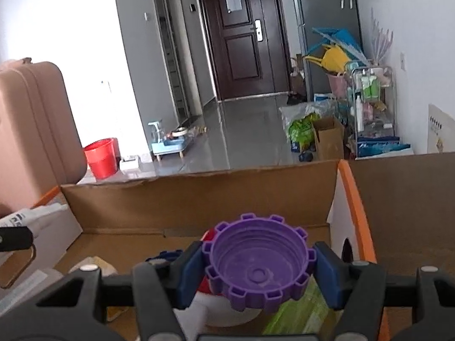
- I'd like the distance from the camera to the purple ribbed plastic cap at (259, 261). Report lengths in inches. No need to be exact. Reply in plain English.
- The purple ribbed plastic cap at (259, 261) sits about 5 inches away.
